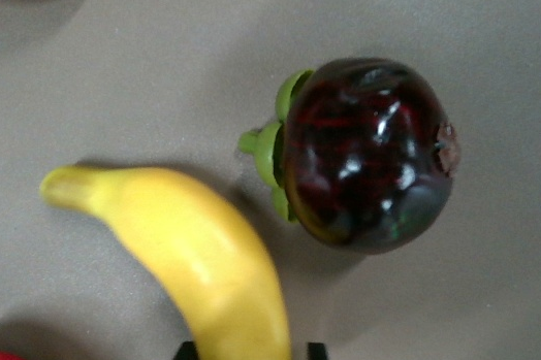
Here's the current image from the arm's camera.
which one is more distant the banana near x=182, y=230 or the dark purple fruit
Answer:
the banana
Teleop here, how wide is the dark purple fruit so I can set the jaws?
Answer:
5.1 centimeters
